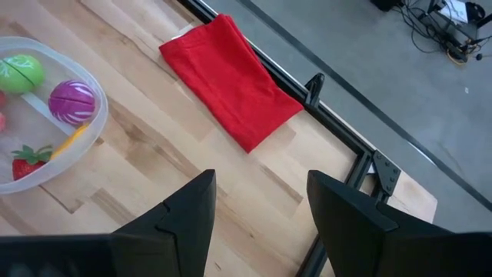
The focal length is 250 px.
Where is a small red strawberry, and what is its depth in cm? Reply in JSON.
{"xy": [29, 160], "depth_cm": 27.7}
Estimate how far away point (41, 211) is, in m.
0.287
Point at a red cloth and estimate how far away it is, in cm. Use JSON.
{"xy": [211, 58], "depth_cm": 42.2}
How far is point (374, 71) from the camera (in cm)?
198.4
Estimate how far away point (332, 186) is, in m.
0.087
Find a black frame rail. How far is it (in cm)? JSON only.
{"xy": [304, 93], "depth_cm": 44.8}
